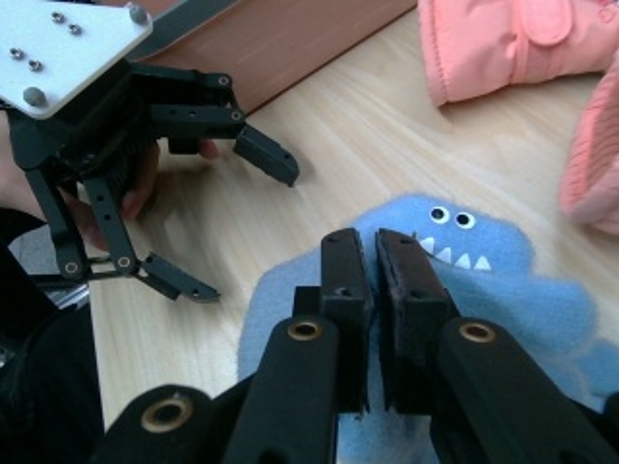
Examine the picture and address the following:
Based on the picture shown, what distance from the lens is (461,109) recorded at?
23.6 centimetres

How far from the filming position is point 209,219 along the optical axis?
10.58 inches

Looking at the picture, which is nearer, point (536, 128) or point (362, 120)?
point (536, 128)

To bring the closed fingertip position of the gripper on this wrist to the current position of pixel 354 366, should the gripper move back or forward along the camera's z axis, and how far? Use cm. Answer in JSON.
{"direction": "back", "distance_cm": 3.5}

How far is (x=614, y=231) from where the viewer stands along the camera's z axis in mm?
147

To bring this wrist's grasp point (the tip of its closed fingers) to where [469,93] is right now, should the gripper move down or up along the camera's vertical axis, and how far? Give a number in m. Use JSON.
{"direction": "up", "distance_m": 0.079}

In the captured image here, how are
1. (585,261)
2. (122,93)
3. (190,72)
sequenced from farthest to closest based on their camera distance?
(190,72), (122,93), (585,261)

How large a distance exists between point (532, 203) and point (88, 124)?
0.690 feet

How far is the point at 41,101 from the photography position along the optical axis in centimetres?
16.4

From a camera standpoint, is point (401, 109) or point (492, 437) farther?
point (401, 109)

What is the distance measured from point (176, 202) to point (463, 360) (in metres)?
0.259

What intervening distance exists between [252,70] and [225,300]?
15.6cm

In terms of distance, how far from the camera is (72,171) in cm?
20.7

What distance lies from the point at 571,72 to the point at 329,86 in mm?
151

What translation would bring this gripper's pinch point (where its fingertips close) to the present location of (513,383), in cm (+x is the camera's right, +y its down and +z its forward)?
(1.5, 1.4, -5.5)

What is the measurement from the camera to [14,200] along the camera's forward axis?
22.0cm

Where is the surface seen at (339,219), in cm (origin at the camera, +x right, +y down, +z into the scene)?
(1.6, -0.7, 22.8)

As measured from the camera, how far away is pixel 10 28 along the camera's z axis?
0.164 meters

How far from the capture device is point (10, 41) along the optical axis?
0.163 m

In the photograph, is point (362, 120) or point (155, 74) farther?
point (362, 120)

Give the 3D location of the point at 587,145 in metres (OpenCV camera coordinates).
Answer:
(0.122, -0.038, 0.179)

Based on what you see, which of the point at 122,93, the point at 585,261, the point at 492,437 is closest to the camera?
the point at 492,437

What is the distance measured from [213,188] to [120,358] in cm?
11.8

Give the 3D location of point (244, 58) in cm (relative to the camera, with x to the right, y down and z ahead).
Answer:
(-4.2, -11.3, 27.4)

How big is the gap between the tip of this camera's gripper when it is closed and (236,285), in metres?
0.132

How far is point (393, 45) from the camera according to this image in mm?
294
